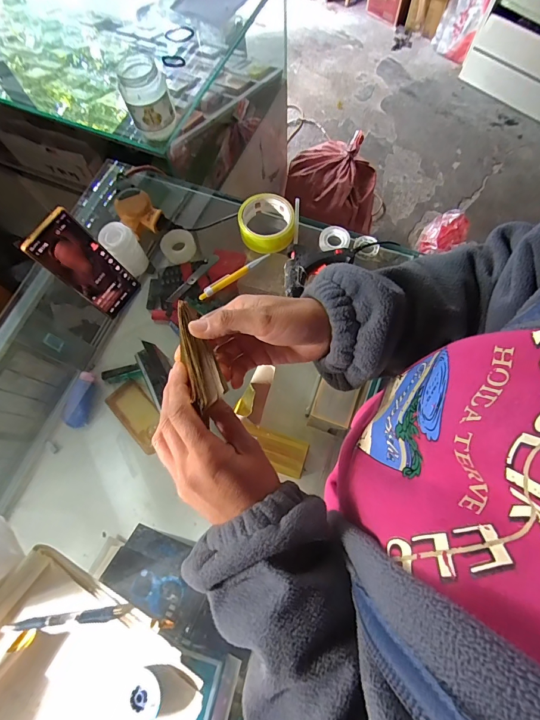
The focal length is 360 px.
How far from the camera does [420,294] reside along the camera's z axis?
0.30 meters

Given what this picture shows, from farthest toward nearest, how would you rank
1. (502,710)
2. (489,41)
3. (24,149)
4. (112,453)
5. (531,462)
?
(489,41) > (24,149) > (112,453) > (531,462) > (502,710)

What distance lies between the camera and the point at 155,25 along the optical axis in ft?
3.45

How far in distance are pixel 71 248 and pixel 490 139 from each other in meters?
1.90

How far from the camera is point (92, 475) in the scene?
713 mm

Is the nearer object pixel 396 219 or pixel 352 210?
pixel 352 210

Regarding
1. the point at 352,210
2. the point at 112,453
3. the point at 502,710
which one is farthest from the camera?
the point at 352,210

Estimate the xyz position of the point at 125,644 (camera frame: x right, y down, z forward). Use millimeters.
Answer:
(-170, 335, 419)

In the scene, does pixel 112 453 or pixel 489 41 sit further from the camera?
pixel 489 41

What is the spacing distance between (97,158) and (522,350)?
0.98m

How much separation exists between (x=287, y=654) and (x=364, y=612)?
2.35 inches

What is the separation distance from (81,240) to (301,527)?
0.45 m

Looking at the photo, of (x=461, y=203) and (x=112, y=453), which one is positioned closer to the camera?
(x=112, y=453)

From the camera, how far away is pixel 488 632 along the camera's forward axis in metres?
0.14

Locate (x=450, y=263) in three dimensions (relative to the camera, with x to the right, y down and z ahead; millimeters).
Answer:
(164, -88, 324)

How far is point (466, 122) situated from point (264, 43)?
98.1 cm

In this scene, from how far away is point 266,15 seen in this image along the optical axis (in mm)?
1163

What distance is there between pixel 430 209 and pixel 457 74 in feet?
2.32

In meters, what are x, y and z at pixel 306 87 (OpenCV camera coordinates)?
(0.176, -1.310, 1.713)

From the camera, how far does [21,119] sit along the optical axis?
821 mm

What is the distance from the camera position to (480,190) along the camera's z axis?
62.19 inches

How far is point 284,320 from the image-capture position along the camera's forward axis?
28.4 centimetres

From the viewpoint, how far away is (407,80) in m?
1.72
